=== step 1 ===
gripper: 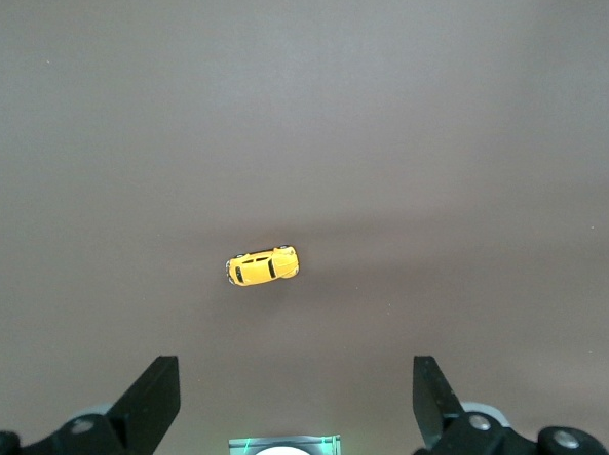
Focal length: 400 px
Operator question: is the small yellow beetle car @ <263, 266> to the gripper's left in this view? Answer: yes
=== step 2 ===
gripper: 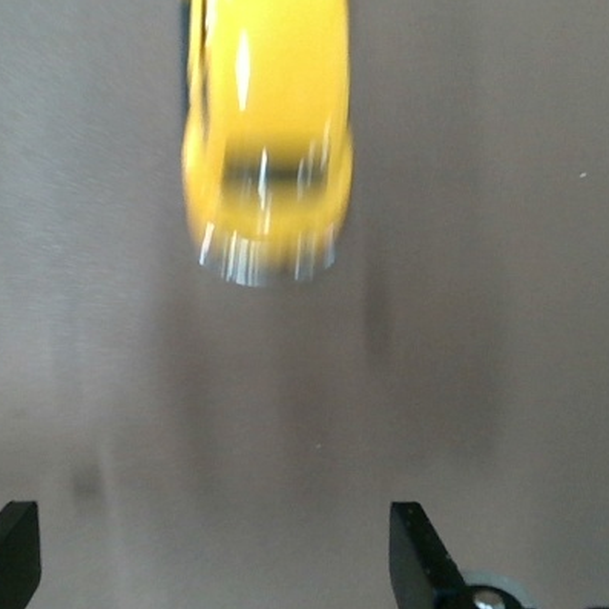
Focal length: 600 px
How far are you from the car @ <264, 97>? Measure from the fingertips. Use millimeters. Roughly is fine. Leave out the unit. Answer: 110
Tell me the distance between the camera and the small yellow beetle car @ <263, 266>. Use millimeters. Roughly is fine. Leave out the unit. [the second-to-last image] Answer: 595
